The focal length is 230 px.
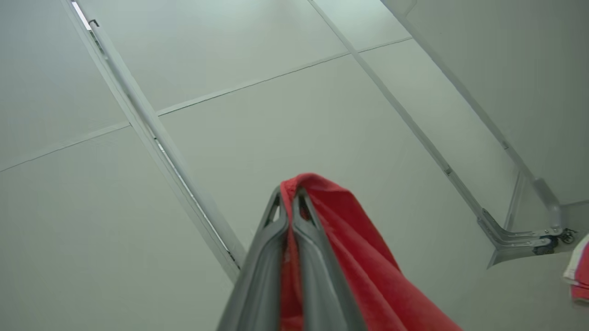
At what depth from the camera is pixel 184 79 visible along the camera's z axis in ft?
2.415

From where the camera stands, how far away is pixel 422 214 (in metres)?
0.887

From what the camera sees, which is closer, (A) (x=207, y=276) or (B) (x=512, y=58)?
(A) (x=207, y=276)

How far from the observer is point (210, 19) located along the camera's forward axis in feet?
2.859

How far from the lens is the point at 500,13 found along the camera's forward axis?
76.2cm

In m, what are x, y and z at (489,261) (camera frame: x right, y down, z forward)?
(0.825, 0.375, 0.925)

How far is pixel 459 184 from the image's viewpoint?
1.025m

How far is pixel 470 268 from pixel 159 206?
113.1cm

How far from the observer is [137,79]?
0.676 meters

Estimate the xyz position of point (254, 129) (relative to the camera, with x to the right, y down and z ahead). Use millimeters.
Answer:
(-135, -148, 762)

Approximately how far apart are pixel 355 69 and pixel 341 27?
0.249m

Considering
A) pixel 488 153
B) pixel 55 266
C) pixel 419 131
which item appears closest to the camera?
pixel 55 266

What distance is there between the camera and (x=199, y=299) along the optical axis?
1.728 feet

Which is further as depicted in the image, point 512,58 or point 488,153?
point 488,153

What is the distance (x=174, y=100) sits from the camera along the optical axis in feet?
2.284

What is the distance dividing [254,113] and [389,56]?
0.872 m

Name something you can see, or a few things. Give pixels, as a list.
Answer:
- garment [359,257]

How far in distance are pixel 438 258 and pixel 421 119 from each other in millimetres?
641
